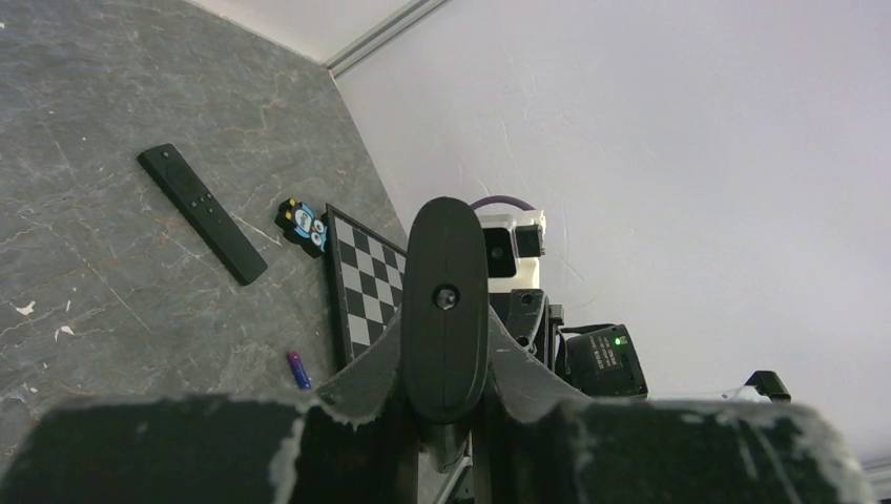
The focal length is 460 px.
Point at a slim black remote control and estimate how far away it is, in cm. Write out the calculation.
Position in the image: (162, 162)
Edge pixels: (151, 148), (257, 276)
Apparent size = sqrt((257 - 151)^2 + (276 - 148)^2) = 166 px
Real size: about 14.9 cm
Distance from the camera = focal length * real size / apparent size = 460 * 14.9 / 166 = 41.3 cm
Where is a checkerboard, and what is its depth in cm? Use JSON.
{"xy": [366, 261], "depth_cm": 63.5}
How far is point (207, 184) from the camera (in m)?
0.464
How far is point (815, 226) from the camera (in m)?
0.685
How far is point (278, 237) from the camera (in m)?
0.529
